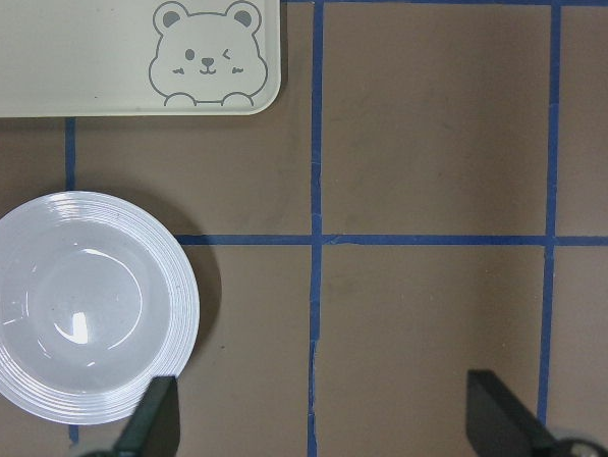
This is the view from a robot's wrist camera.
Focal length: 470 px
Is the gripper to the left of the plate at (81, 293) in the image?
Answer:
Nope
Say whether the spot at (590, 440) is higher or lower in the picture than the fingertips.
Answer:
Lower
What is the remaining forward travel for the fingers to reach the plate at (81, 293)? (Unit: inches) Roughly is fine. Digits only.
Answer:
12
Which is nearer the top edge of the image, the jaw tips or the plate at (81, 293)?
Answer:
The plate at (81, 293)
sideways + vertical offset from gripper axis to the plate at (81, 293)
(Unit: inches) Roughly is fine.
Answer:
left: 8 / down: 2
